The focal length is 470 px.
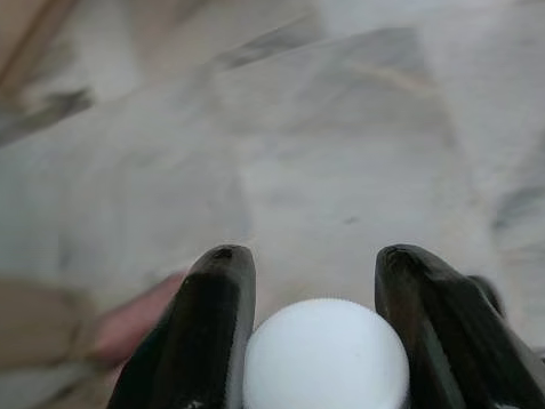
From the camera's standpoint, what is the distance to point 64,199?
873mm

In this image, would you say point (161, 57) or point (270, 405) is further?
point (161, 57)

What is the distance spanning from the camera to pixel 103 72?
889 mm

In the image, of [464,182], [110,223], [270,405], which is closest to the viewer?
[270,405]

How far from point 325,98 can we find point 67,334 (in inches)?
20.15

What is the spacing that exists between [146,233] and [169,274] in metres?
0.087

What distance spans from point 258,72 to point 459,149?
362 mm

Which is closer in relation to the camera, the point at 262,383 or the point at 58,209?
the point at 262,383

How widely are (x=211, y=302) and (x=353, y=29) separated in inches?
30.51

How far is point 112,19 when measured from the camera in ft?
2.952

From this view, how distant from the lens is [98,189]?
85.4 centimetres

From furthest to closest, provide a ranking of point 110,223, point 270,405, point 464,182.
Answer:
1. point 110,223
2. point 464,182
3. point 270,405

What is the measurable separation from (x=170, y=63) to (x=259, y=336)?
843 millimetres

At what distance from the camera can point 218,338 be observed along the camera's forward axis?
6.4 centimetres

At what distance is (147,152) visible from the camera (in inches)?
32.96

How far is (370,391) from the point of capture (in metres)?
0.067

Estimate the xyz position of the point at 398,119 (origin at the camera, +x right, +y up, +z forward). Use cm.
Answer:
(18.6, 12.6, 68.4)

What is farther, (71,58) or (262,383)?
(71,58)

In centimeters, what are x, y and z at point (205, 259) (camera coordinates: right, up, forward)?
(-1.2, -1.0, 8.4)

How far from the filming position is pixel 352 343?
0.074m

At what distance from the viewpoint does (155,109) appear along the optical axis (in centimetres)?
84.6

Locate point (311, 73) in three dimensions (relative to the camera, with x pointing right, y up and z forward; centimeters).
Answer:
(6.5, 21.7, 77.4)

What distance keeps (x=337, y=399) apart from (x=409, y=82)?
0.689 m
